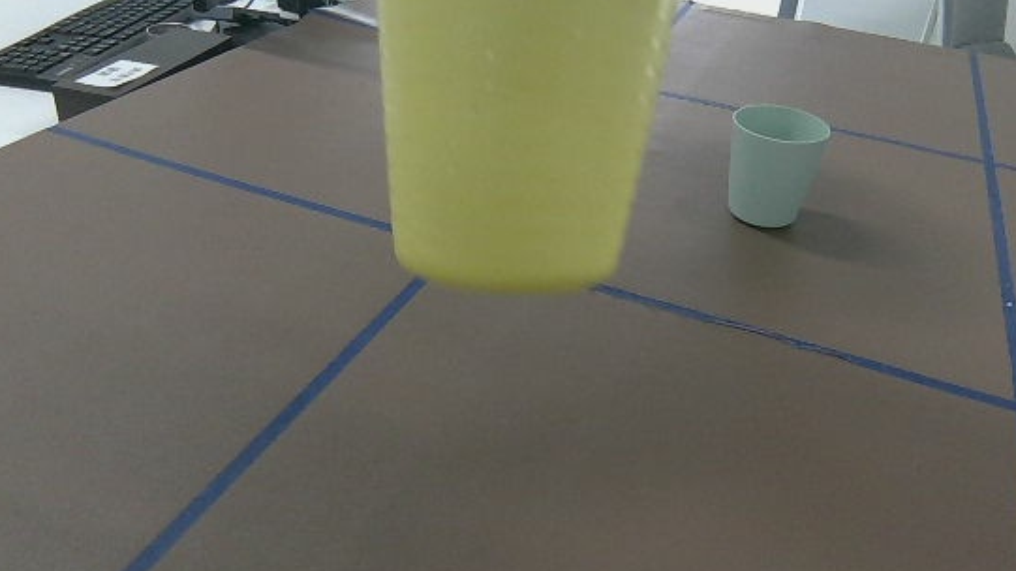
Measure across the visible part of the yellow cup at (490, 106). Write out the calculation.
Actual span ≈ 7.8 cm
Opposite edges: (385, 106), (654, 106)
Span in pixels = 654 - 385 = 269 px
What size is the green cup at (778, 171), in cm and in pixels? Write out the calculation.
Actual span ≈ 10.4 cm
Opposite edges: (775, 225), (782, 105)
Span in pixels = √((782 - 775)² + (225 - 105)²) = 120 px
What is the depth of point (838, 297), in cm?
64.0
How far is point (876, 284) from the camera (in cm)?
66.0
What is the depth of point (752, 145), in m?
0.69
